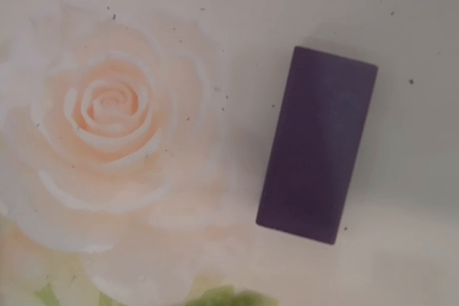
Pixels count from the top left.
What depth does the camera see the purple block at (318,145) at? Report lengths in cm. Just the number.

12.6

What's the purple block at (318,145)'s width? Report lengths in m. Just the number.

0.030

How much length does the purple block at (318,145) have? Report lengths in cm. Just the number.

6.2

